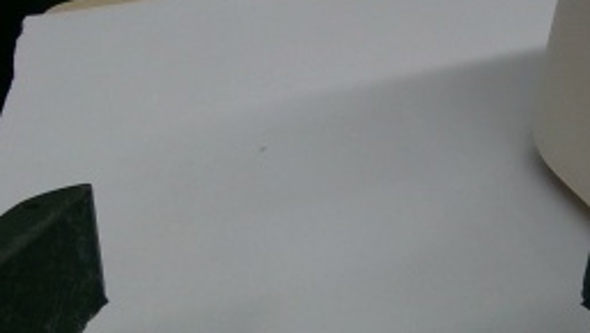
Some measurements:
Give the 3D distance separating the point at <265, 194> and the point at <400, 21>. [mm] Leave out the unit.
173
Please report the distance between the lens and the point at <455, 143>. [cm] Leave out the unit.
24.3
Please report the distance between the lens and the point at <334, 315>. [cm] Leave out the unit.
18.0
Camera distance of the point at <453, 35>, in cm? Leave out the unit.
31.7
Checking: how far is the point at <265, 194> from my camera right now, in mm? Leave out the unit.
227
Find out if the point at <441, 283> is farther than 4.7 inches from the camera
yes
